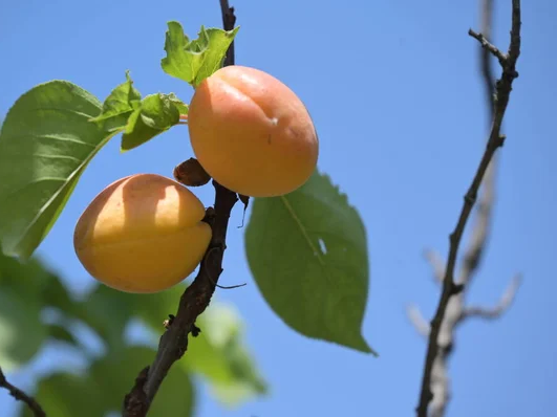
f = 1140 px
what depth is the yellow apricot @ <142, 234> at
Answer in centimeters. The camera is 36.4 centimeters from the yellow apricot @ <142, 234>.
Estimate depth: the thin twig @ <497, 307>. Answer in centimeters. It's about 58.7 centimeters away.
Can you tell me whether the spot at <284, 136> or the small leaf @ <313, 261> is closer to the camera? The spot at <284, 136>, it seems.
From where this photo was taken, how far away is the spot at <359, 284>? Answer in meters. Around 0.427 meters.
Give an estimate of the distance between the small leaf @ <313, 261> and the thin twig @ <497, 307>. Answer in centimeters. My estimate is 19.3 centimeters.
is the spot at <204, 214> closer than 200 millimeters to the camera Nope
